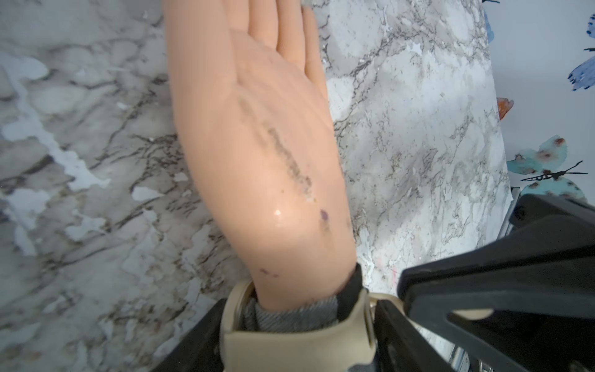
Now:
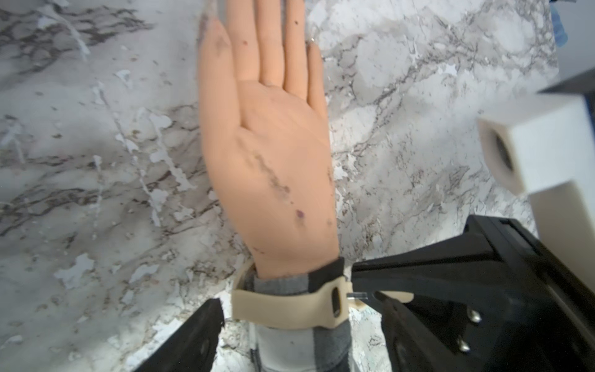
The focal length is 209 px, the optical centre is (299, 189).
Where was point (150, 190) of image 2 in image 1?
[7, 191]
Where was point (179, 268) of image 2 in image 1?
[84, 321]
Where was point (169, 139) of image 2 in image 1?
[45, 101]
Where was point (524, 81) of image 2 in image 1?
[470, 69]
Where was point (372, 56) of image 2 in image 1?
[346, 20]
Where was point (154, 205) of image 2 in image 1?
[20, 217]
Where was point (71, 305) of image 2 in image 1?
out of view
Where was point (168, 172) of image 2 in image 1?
[48, 158]
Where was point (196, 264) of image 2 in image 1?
[117, 308]
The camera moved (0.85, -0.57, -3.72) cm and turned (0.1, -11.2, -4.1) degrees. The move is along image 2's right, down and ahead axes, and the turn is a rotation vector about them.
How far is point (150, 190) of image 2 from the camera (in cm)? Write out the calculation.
In image 1: (7, 191)
Lens distortion: small
With the camera's turn undone = (7, 191) rotated by (-0.1, 11.2, 4.1) degrees = (103, 176)
Parallax in x = 103 - 150 = -47 px
Pixels from centre = 103 - 299 = -196 px
Depth = (focal length × move right - pixels from centre × move ahead) / parallax = (209 × 0.85 - (-196) × (-3.72)) / (-47) = (177.65 - 729.12) / (-47) = -551.47 / (-47) = 11.7 cm
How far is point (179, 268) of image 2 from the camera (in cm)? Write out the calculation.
In image 1: (84, 321)
Lens distortion: small, but non-square pixels can throw off triangulation
Depth ≈ 12.3 cm
